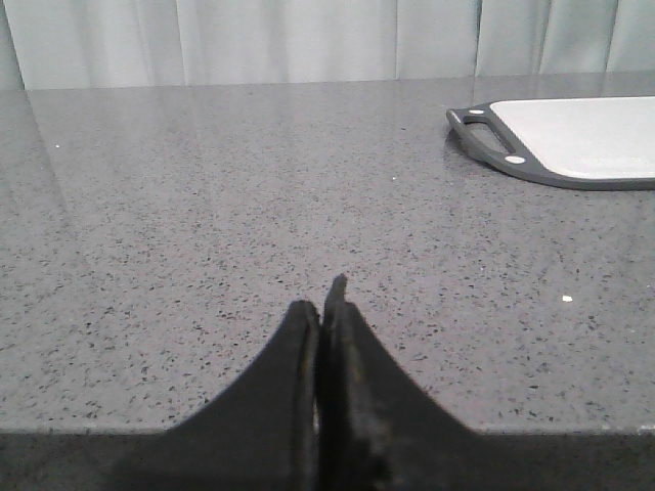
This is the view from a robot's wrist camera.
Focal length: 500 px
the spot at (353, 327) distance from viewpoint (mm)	105
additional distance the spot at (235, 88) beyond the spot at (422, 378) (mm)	531
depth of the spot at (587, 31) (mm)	718
